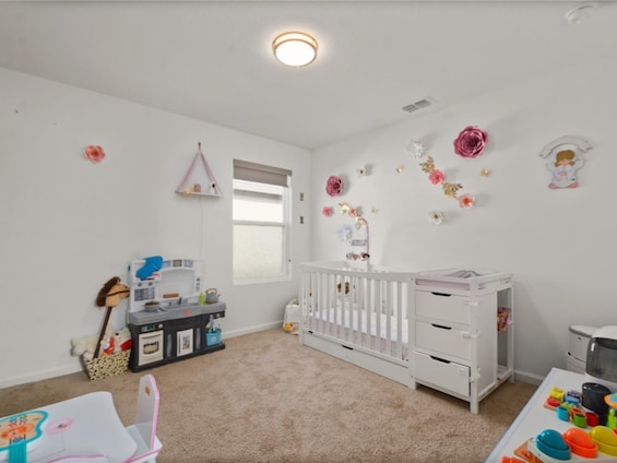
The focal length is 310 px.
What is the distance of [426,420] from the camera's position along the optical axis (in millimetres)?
1831

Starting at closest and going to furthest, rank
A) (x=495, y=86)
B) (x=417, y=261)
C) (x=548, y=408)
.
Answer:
1. (x=548, y=408)
2. (x=495, y=86)
3. (x=417, y=261)

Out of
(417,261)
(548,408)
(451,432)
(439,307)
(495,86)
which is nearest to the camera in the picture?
(548,408)

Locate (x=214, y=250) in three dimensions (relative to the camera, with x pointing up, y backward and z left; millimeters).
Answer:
(-205, -3315, 1009)

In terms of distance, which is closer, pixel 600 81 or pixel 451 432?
pixel 451 432

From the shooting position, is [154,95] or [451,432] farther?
[154,95]

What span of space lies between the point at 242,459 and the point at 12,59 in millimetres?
2967

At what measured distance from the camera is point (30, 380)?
2.30m

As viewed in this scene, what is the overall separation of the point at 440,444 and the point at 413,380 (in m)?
0.60

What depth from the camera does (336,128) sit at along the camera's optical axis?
11.3ft

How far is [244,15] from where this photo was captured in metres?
1.73

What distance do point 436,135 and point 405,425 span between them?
241cm

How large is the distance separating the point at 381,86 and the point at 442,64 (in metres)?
0.47

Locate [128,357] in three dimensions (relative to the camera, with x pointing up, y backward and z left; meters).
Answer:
(-1.05, -2.55, 1.49)

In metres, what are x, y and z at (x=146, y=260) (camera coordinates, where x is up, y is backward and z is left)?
(-0.26, -2.75, 1.44)

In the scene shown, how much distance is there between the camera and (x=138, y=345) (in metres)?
2.53

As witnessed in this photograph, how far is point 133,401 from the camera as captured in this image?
206 cm

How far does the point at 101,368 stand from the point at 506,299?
3.20 meters

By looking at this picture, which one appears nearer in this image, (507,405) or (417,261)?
(507,405)

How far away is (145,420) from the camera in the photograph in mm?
1173

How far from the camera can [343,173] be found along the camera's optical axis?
3.81 m

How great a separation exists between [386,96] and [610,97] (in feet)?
4.91

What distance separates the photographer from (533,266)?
7.75ft
